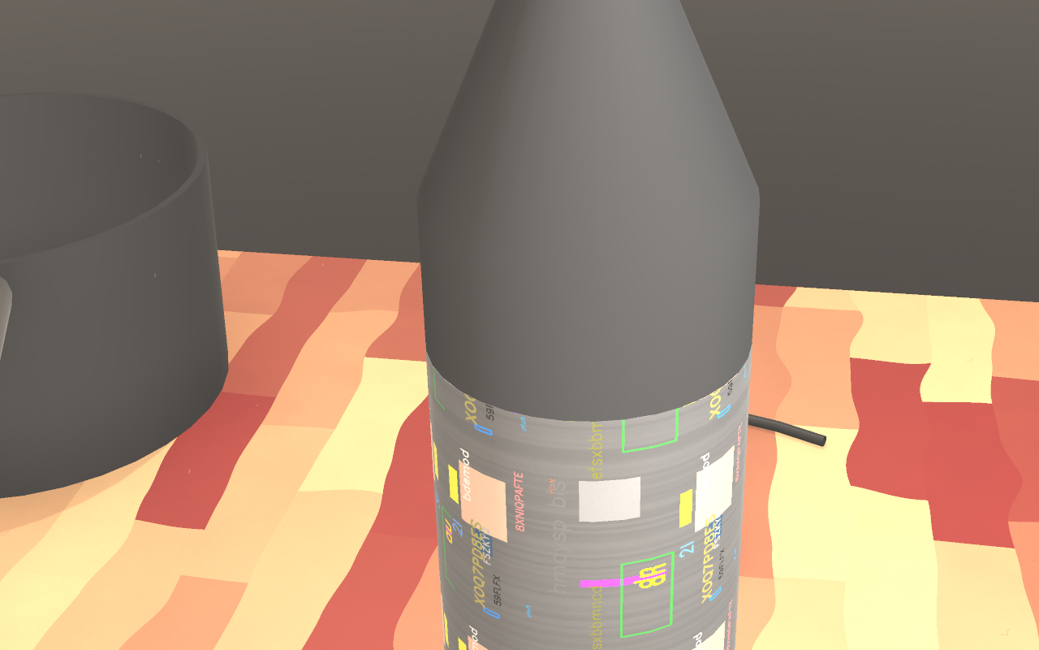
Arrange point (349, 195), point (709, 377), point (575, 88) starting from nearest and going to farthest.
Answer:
1. point (575, 88)
2. point (709, 377)
3. point (349, 195)

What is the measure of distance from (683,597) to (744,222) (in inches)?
3.61

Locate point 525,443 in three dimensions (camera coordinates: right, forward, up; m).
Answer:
(0.001, 0.335, -0.026)

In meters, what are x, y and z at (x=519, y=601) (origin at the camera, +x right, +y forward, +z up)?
(0.000, 0.358, -0.064)

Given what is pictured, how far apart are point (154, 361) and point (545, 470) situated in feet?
0.922

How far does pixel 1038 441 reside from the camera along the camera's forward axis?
58.5 cm

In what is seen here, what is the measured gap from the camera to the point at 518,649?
365mm

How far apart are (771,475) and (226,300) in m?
0.268

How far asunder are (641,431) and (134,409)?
30.0cm

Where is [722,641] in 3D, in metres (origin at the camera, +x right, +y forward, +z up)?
(0.050, 0.381, -0.078)

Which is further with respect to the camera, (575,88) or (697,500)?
(697,500)

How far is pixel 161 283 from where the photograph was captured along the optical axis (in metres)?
0.571

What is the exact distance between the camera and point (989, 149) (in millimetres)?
2551

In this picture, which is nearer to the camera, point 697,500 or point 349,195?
point 697,500

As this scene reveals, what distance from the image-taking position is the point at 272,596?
0.516 meters

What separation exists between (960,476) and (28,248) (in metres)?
0.413

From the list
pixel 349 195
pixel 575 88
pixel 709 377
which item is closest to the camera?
pixel 575 88

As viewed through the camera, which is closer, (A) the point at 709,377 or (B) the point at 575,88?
(B) the point at 575,88

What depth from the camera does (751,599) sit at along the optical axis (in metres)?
0.509

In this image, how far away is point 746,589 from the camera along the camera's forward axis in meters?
0.513

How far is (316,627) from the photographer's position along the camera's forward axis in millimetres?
502

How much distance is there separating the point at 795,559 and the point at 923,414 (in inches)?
4.29

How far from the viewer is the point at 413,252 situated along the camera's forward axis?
7.462ft
